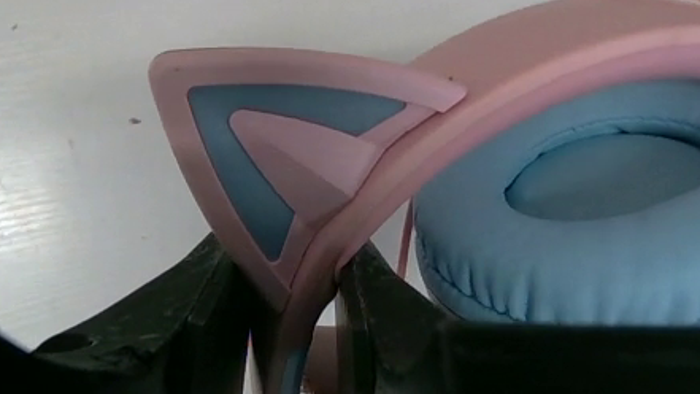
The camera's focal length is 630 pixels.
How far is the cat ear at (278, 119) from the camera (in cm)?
10.5
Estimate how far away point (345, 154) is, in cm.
10.5
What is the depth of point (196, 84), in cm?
9.6
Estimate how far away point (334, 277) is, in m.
0.115
